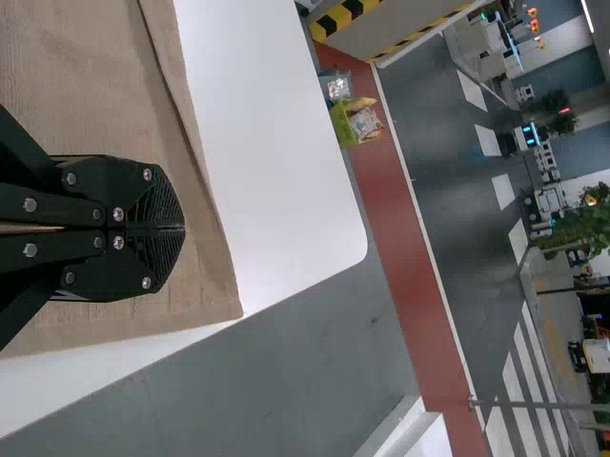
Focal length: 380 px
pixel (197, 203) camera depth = 0.32 meters
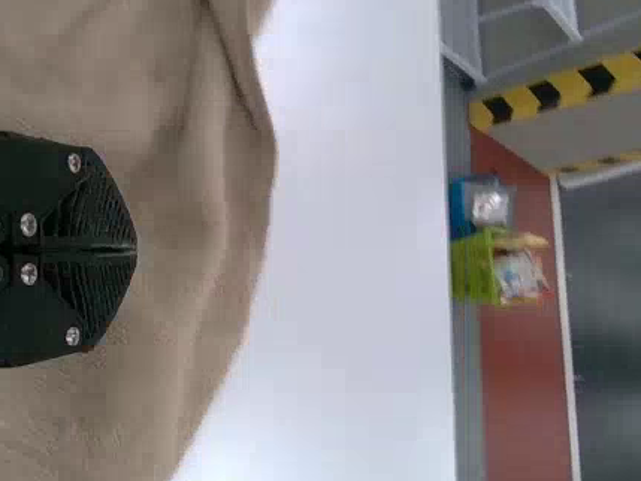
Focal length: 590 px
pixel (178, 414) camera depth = 0.27 meters
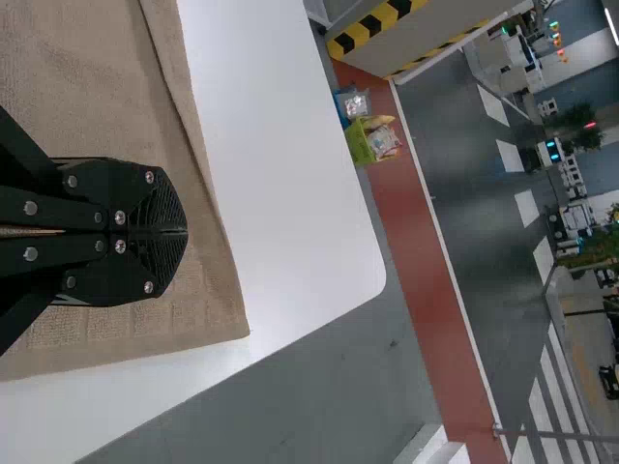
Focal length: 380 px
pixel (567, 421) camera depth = 4.57 meters
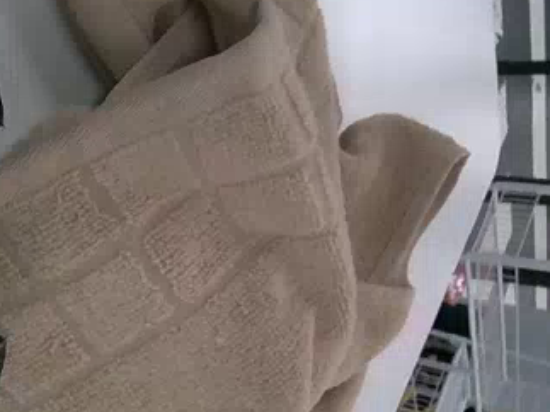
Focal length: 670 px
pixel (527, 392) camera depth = 2.20 meters
